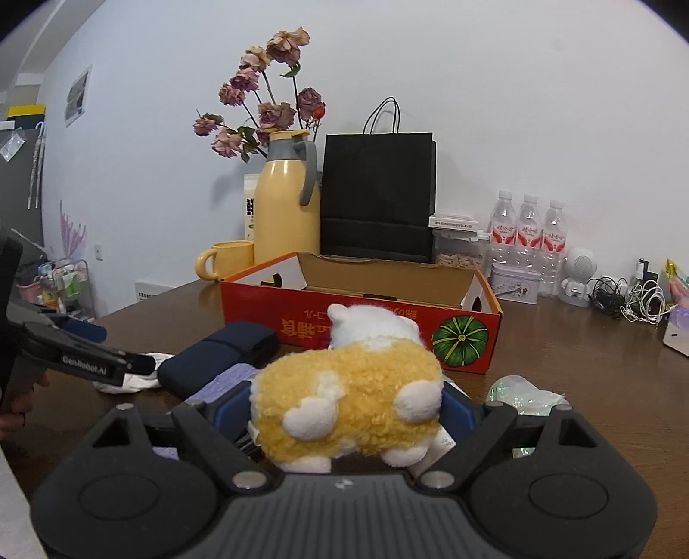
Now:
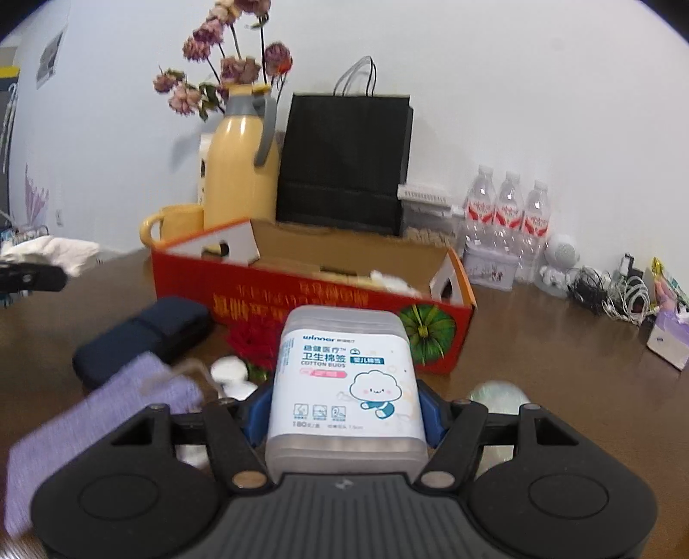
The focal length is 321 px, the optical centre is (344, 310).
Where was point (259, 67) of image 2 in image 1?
[294, 112]
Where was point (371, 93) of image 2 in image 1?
[397, 130]
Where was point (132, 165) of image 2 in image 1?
[173, 203]
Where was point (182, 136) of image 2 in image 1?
[224, 174]
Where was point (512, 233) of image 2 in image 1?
[534, 251]
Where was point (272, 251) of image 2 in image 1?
[318, 281]
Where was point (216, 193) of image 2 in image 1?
[266, 230]
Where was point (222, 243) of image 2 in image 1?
[275, 275]
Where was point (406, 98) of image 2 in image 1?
[429, 133]
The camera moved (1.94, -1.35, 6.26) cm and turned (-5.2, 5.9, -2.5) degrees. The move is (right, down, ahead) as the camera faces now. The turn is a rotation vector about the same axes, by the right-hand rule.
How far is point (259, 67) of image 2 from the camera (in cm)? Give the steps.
Match in image 1: (294, 112)
Lens distortion: too large to triangulate
Depth by eye ≈ 47.5 cm
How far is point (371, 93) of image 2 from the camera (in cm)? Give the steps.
Match in image 1: (397, 130)
Lens distortion: too large to triangulate
Depth by eye ≈ 59.1 cm
